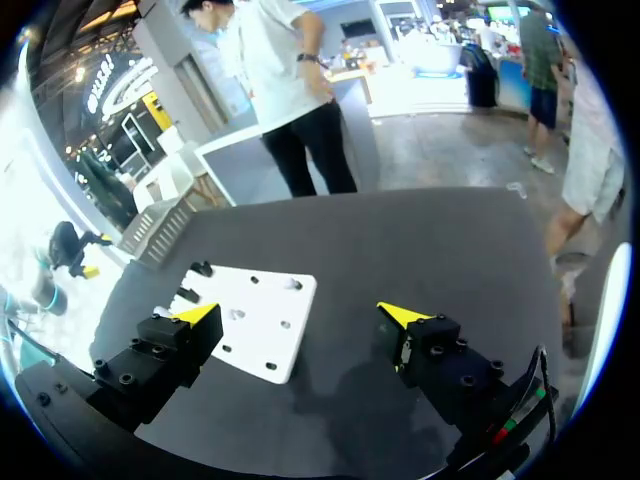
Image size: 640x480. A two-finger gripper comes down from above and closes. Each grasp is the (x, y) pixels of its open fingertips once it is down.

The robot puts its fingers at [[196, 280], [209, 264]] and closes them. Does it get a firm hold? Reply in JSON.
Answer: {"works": true}

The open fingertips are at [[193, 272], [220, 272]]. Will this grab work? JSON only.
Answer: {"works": true}

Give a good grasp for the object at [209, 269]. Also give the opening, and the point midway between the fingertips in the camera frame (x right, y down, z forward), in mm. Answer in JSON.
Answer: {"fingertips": [[194, 274], [218, 271]], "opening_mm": 76, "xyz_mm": [-205, 80, 389]}

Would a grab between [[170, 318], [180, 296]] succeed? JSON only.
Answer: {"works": false, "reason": "finger_hits_object"}

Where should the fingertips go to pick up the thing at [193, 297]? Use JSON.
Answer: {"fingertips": [[186, 305], [195, 287]]}

